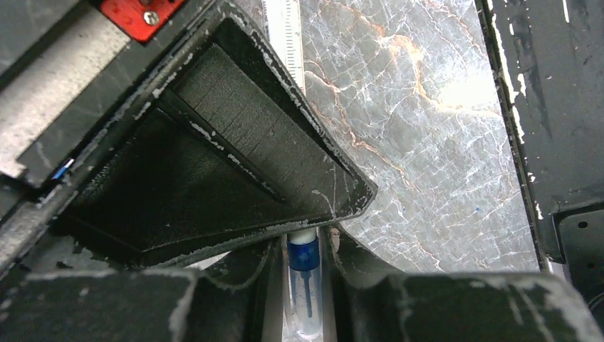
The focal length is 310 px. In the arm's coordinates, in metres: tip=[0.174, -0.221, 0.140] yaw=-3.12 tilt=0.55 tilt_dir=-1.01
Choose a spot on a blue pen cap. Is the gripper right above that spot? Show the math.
Blue pen cap: at (305, 258)
Spot straight below the gripper: (349, 133)
Offset right in the image ~ 0.013 m (measured in the arm's xy plane; from this camera angle, the point appears left of the landing spot)
Offset up in the image ~ 0.005 m (measured in the arm's xy plane; from this camera angle, the point appears below the landing spot)
Image right, in the arm's axes = (cos(yaw), sin(yaw)) = (cos(-3.12), sin(-3.12)) = (-1.000, -0.022)
Image up, in the arm's axes = (-sin(yaw), cos(yaw)) = (0.022, -1.000)
Move = offset right * image right + offset up * image up = 0.013 * (-1.000, -0.022) + 0.005 * (0.022, -1.000) = (-0.013, -0.005) m
New position = tip + move = (0.174, -0.221) + (-0.013, -0.005) = (0.161, -0.226) m
Distance to move = sqrt((-0.013)**2 + (-0.005)**2) = 0.014 m
Lined up (within 0.02 m)? 0.014 < 0.02, so yes
